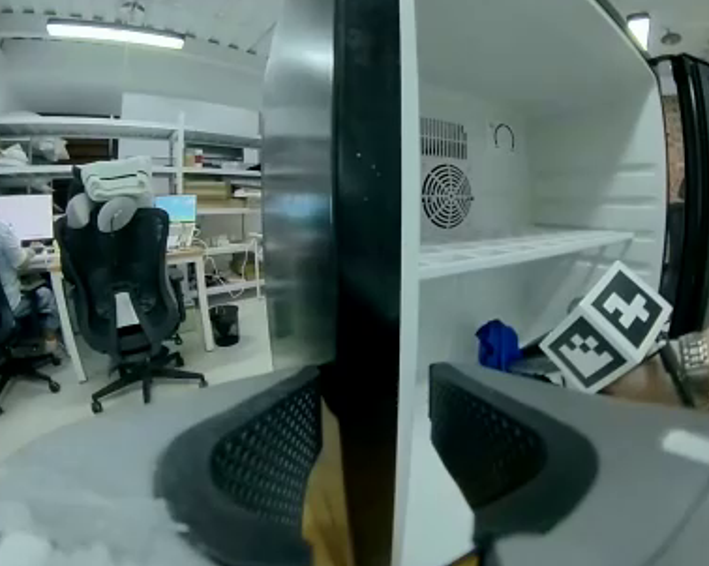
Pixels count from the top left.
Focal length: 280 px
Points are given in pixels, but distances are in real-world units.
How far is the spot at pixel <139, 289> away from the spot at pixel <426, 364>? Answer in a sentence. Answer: A string stretched from the spot at pixel <139, 289> to the spot at pixel <426, 364> would measure 55.0 inches.
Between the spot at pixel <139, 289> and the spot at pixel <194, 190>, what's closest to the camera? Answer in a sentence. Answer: Comparing the spot at pixel <139, 289> with the spot at pixel <194, 190>, the nearer to the camera is the spot at pixel <139, 289>.
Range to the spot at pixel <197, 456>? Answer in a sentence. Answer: Measured from the camera, the spot at pixel <197, 456> is 2.1 inches away.
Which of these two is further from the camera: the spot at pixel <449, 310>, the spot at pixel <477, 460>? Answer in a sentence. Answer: Of the spot at pixel <449, 310> and the spot at pixel <477, 460>, the one farther from the camera is the spot at pixel <449, 310>.
